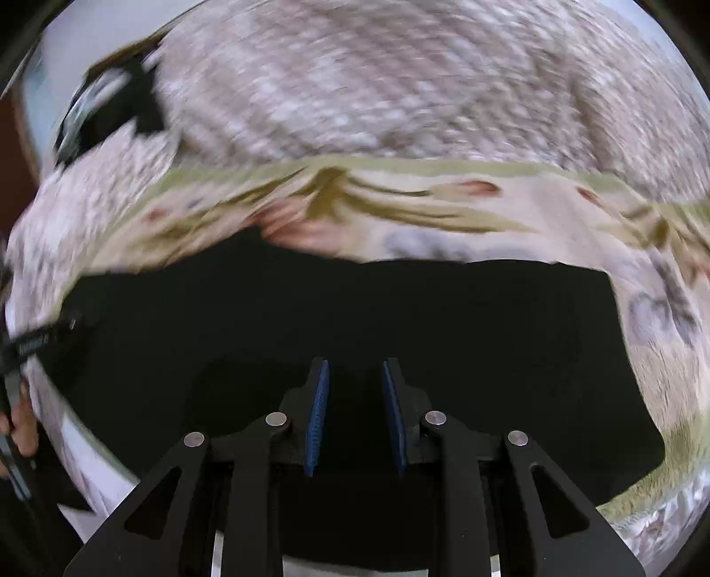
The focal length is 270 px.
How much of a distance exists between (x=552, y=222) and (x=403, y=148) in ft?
0.907

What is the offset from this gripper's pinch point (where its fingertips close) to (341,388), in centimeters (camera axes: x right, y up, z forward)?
(-0.7, -1.1, 1.0)

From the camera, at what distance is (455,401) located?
0.398 feet

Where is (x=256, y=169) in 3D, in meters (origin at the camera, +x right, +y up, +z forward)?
(-0.178, 0.236, 0.440)

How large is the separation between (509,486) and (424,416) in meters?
0.036

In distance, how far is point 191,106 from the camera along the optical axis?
39.3cm

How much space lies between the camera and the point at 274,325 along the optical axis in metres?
0.173

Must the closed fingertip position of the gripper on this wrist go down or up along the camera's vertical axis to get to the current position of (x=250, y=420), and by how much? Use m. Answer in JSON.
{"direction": "down", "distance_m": 0.032}

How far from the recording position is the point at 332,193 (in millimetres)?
323

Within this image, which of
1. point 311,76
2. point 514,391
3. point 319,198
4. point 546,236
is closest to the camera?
point 514,391

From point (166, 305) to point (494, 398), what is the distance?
0.828 ft

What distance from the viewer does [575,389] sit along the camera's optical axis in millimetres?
107

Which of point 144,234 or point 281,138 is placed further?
point 281,138

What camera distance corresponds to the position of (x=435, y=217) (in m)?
0.264

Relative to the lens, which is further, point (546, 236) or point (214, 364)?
point (546, 236)

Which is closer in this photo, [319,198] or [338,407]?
[338,407]

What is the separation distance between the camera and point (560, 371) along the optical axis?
0.116m

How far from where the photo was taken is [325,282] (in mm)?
190

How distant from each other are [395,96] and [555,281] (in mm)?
387

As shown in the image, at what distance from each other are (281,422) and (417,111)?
0.458m

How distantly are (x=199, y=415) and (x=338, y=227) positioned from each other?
21.1cm

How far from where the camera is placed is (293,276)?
0.195m

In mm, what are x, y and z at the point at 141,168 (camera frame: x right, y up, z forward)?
(-435, 267, 389)

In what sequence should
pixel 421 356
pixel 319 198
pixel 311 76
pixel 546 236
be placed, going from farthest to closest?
pixel 311 76, pixel 319 198, pixel 546 236, pixel 421 356

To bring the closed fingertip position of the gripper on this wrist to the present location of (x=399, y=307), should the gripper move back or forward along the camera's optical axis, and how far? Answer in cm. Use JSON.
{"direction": "forward", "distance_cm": 3.8}

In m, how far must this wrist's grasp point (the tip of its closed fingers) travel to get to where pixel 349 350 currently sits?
0.025

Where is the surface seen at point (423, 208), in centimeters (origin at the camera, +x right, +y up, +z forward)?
(7.7, 9.8, 28.2)
